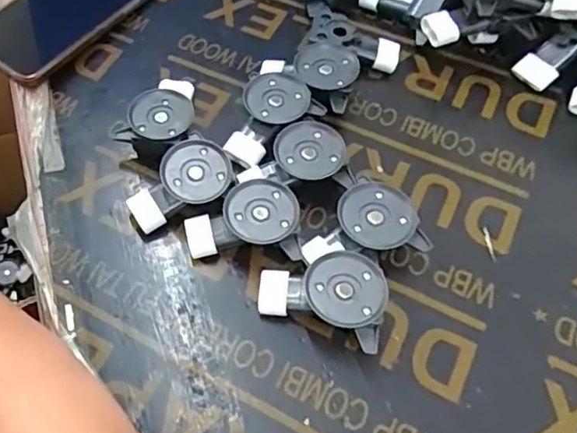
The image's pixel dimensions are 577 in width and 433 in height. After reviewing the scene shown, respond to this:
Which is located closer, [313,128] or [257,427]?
[257,427]

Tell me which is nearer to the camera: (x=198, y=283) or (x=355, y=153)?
(x=198, y=283)

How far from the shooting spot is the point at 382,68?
1.429 ft

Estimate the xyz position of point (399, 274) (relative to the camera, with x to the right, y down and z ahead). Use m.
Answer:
(0.063, 0.034, 0.364)

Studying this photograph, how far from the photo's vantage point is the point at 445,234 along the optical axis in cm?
37.9

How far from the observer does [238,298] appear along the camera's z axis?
13.55 inches

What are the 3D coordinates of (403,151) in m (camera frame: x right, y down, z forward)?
(0.075, -0.045, 0.410)

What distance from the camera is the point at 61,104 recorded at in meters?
0.397

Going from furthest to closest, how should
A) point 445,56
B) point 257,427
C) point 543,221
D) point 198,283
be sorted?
point 445,56, point 543,221, point 198,283, point 257,427

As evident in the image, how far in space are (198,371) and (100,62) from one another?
0.802ft

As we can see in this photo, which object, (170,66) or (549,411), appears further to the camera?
(170,66)

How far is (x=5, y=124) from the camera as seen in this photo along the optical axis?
0.737 metres

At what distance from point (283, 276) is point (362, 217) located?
0.189 ft

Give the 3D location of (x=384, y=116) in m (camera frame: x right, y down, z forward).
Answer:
(0.064, -0.070, 0.420)

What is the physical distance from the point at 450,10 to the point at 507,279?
0.198 m

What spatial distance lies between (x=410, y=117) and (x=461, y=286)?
124 millimetres

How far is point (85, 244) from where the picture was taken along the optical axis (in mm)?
348

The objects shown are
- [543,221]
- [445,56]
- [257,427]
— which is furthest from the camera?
[445,56]

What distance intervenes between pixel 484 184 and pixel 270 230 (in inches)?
5.92

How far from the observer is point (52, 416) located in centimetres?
25.6

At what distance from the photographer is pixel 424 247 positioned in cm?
35.3

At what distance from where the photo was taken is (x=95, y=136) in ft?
1.267

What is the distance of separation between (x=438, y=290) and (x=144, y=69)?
25.4 cm
